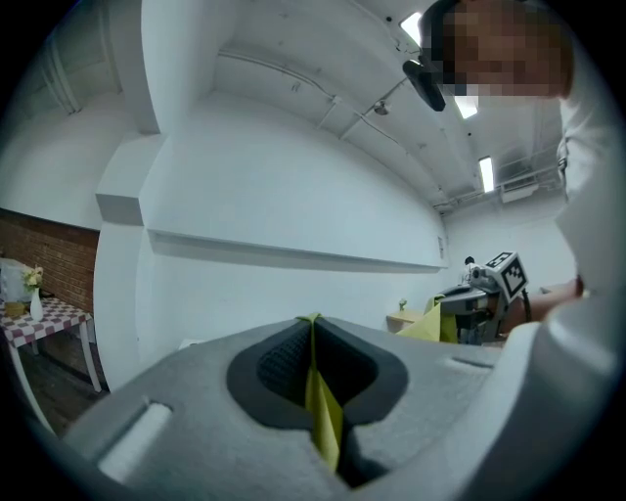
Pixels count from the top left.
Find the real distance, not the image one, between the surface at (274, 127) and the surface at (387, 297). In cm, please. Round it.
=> Around 253 cm.
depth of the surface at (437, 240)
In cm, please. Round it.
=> Close to 305 cm.
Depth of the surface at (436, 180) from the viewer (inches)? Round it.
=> Looks like 98 in.
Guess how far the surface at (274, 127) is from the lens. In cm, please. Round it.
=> Looks like 125 cm.
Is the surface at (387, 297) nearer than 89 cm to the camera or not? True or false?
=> False
